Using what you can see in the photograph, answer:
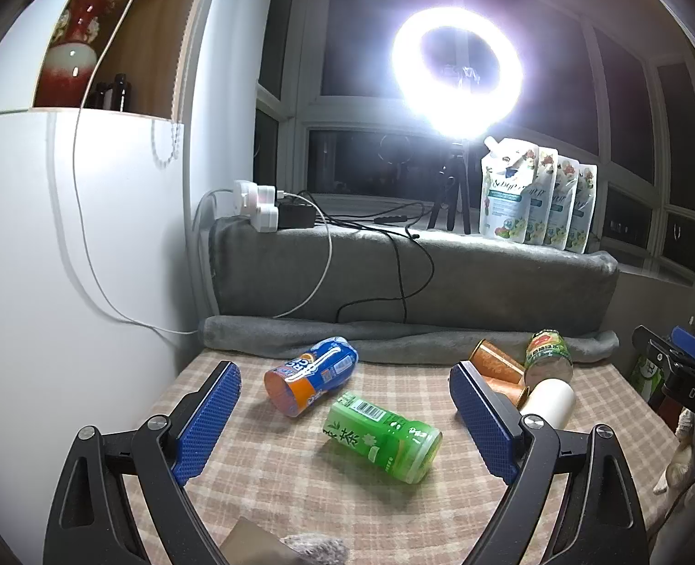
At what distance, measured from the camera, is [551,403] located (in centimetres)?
24.3

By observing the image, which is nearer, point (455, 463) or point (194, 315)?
point (455, 463)

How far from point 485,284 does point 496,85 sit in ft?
1.350

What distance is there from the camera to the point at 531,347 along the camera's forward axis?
37.9 centimetres

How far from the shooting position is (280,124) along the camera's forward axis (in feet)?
3.222

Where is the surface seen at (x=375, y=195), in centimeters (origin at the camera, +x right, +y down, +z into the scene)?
(12.0, -37.3, 116.4)

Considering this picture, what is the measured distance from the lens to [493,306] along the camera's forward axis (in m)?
0.443

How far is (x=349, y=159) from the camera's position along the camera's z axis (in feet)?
3.675

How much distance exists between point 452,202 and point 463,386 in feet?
1.486

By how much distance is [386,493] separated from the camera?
0.731ft

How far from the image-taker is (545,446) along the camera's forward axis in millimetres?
55

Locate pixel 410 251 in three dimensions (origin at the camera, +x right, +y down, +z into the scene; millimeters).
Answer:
(97, -47, 423)

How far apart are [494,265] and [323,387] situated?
32.7 centimetres

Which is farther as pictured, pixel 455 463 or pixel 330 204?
pixel 330 204

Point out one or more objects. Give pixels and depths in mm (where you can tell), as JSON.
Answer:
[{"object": "blue-orange cup", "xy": [311, 376], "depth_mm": 321}, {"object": "power strip", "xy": [259, 206], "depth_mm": 417}, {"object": "green tea cup", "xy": [382, 435], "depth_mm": 242}, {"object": "white cabinet", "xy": [76, 256]}, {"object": "checked cloth", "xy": [282, 495], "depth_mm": 212}]

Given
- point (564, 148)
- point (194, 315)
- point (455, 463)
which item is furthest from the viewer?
point (564, 148)

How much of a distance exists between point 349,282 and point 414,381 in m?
0.185

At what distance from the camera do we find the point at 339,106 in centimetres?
99.0
